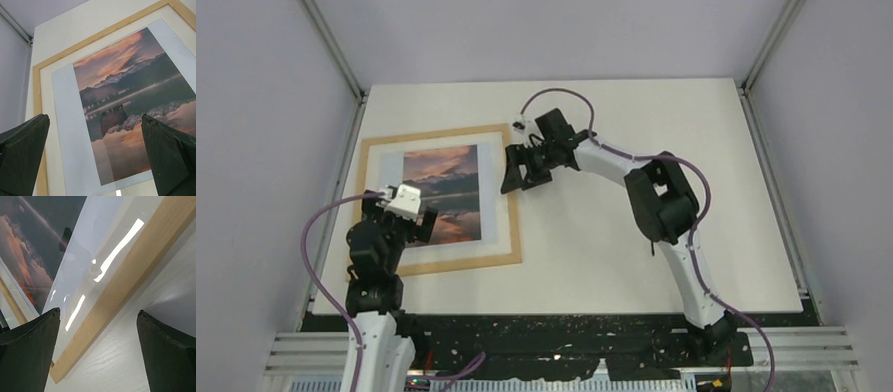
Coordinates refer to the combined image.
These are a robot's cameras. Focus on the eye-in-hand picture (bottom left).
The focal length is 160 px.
Verify: the wooden strip at (133, 277) has smaller depth from the camera than the surface at (34, 266).
A: Yes
B: No
A

the depth at the surface at (137, 219)?
A: 4.0 cm
B: 7.0 cm
C: 2.3 cm
D: 12.3 cm
D

Estimate how far from the lens the surface at (133, 214) is.
A: 24.7 cm
B: 12.4 cm
C: 17.5 cm
B

The surface at (134, 255) vs the surface at (76, 242), which is nearer the lens?
A: the surface at (134, 255)
B: the surface at (76, 242)
A

the camera and the surface at (131, 214) less than 30 cm apart?
A: No
B: Yes
B

Let me know the depth of the surface at (132, 340).
A: 15.0 cm
B: 10.3 cm
A

Compute the norm of the vector from the surface at (131, 214) to the wooden strip at (133, 277).
A: 5.0 cm
B: 8.5 cm
A

